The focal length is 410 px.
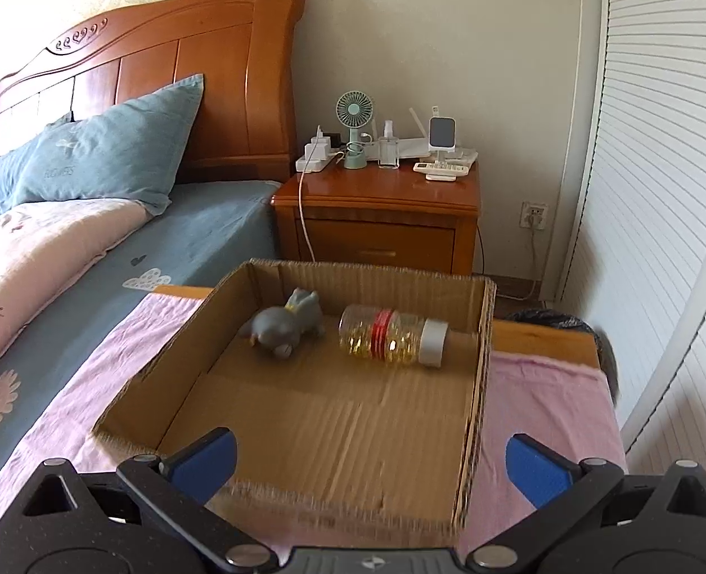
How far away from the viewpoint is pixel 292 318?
374mm

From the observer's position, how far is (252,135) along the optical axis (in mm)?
1096

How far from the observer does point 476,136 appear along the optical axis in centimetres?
115.3

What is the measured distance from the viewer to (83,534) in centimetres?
5.0

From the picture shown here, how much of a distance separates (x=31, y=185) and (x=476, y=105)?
1370 mm

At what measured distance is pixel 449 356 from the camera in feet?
1.224

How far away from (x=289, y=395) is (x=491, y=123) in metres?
1.071

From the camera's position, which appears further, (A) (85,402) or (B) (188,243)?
(B) (188,243)

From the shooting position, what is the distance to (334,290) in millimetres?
421

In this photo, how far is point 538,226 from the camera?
1.247 meters

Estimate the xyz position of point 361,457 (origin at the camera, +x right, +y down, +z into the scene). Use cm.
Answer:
(0.5, 12.2, 28.5)

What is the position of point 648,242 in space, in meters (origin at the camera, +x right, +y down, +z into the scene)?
(0.560, -0.102, 0.656)

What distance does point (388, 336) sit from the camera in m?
0.349

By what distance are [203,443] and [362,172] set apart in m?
1.017

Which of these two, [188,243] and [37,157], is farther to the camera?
[37,157]

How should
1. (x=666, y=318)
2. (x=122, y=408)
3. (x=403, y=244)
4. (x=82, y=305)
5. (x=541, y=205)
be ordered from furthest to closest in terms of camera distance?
(x=541, y=205), (x=403, y=244), (x=82, y=305), (x=666, y=318), (x=122, y=408)

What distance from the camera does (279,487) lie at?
0.268 metres

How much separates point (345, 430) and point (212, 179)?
3.445ft

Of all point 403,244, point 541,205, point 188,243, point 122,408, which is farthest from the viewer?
point 541,205

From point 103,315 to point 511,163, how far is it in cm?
113.2

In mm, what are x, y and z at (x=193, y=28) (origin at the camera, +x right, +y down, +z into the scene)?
(-481, -791, 1023)

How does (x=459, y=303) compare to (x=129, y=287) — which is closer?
(x=459, y=303)

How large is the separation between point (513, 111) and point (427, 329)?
1.009 metres
